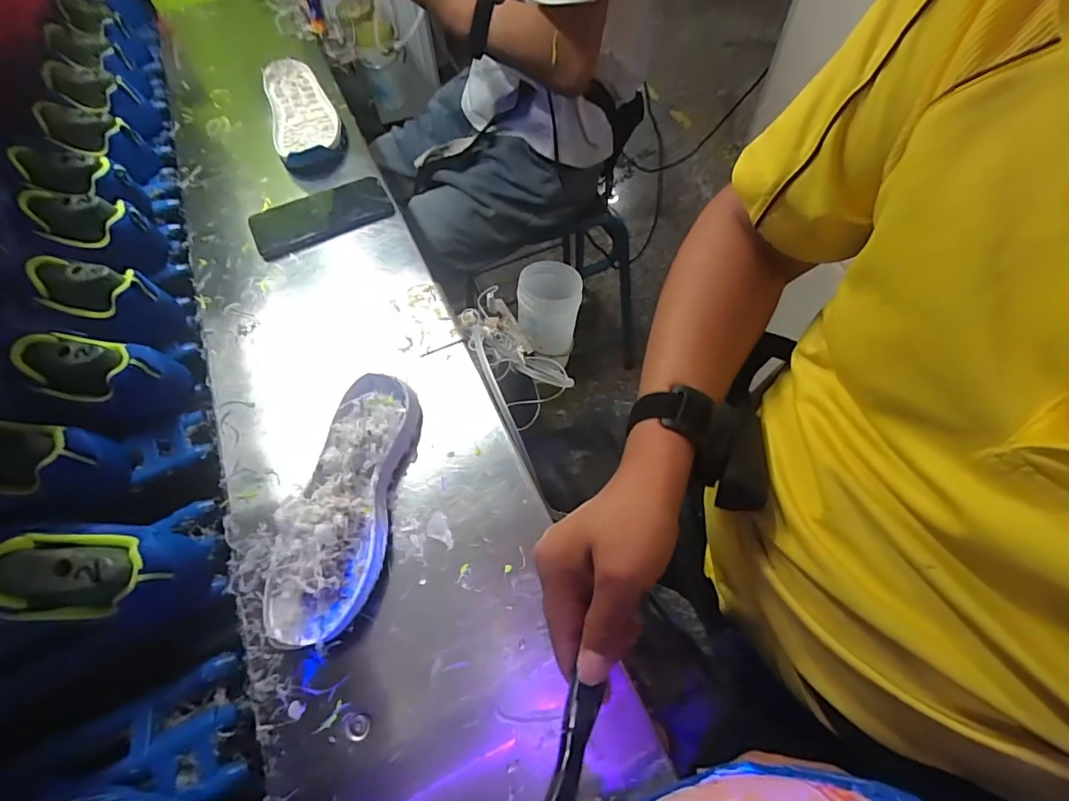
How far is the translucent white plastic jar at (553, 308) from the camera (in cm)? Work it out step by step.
Endpoints: (557, 261), (537, 355)
Real size ≈ 11.6 cm
Size in pixels = √((557 − 537)² + (355 − 261)²) = 96 px
Focal length ≈ 490 px
Depth = focal length × real size ÷ size in pixels = 490 × 11.6 ÷ 96 = 59.2 cm
